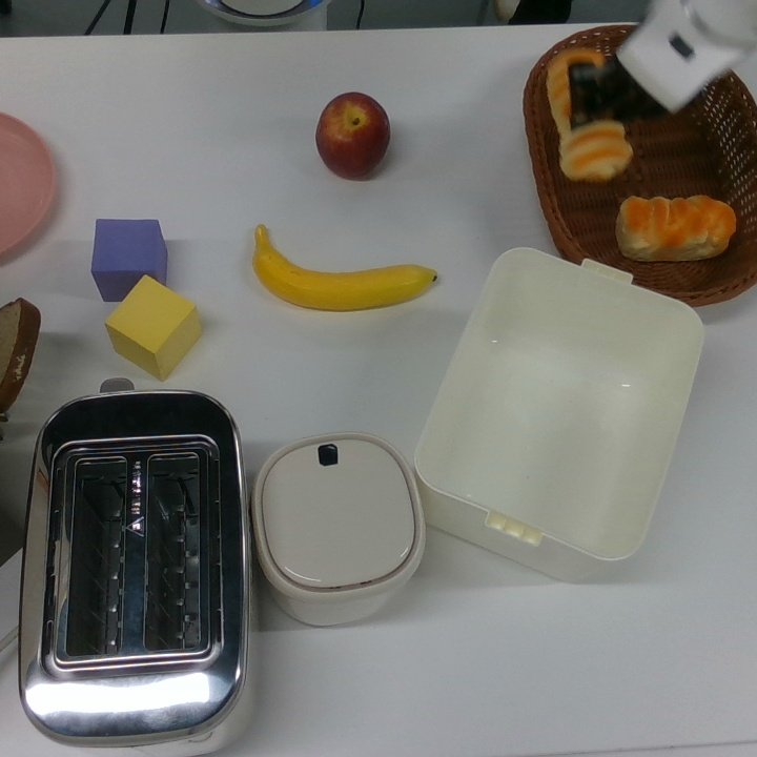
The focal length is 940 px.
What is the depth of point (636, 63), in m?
0.70
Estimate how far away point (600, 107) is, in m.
0.85
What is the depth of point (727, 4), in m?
0.67
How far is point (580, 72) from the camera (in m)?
0.81
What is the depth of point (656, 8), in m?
0.71
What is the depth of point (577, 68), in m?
0.81
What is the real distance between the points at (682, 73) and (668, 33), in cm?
3.1
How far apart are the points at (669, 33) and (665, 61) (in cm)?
2.1
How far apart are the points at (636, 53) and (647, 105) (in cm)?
15.6
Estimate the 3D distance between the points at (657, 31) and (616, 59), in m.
0.10
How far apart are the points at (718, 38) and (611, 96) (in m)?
0.15
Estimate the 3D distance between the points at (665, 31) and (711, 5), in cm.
3.5
